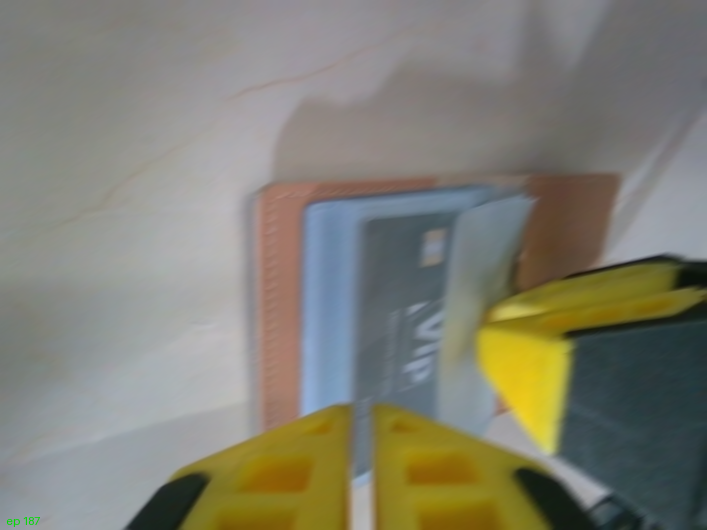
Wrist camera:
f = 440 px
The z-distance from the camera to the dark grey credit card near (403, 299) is 0.129 m.
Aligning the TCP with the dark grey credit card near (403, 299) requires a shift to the right.
